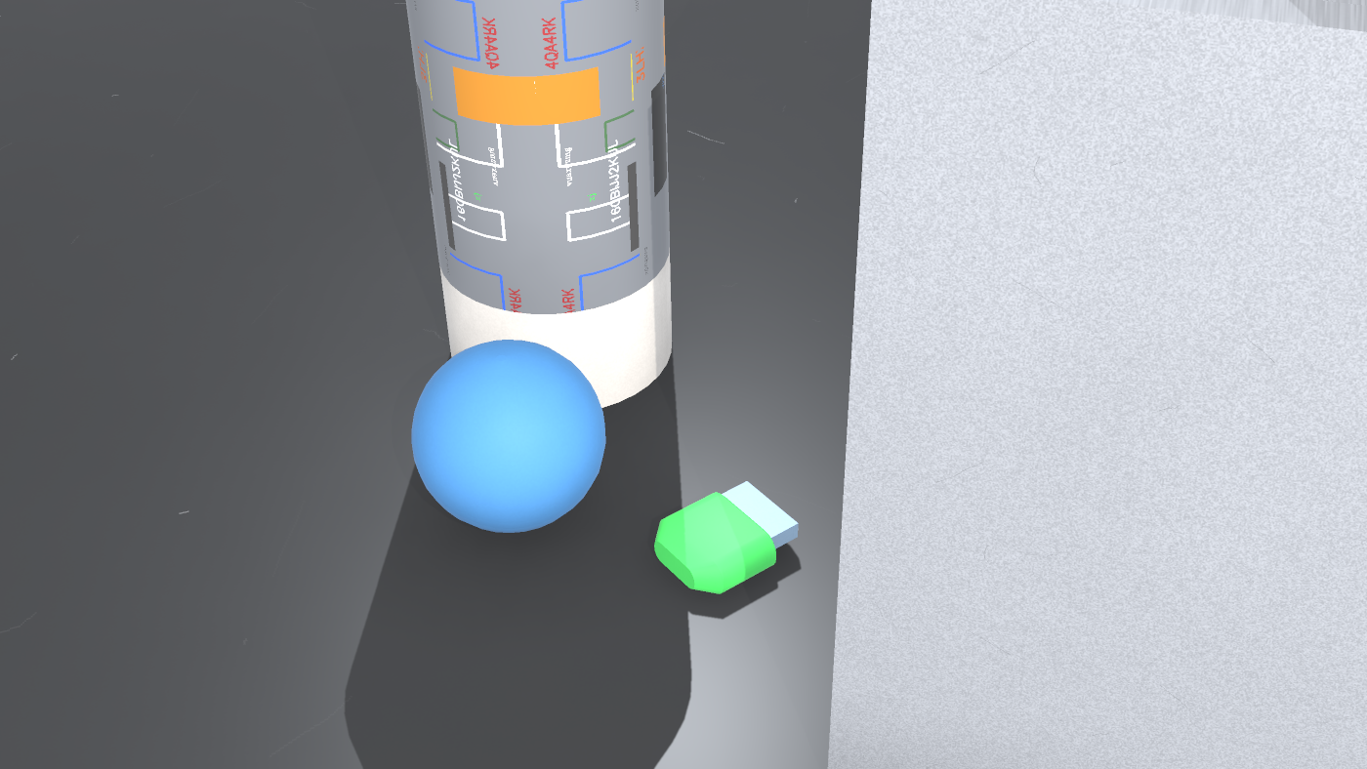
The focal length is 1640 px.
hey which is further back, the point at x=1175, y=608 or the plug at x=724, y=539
the plug at x=724, y=539
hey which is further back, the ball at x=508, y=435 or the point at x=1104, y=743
the ball at x=508, y=435
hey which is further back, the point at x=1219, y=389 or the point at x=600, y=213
the point at x=600, y=213
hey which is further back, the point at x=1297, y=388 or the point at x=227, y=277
the point at x=227, y=277
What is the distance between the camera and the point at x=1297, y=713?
35.1 centimetres
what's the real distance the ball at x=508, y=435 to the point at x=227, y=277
19.8 centimetres
